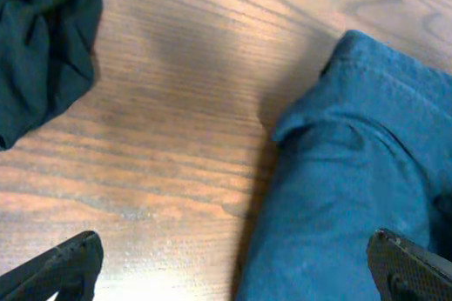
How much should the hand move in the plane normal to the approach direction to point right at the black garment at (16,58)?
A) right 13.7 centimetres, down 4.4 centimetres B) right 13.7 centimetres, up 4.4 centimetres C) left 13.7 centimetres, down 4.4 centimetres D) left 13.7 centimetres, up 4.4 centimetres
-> D
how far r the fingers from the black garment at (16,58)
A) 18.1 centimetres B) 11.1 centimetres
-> A
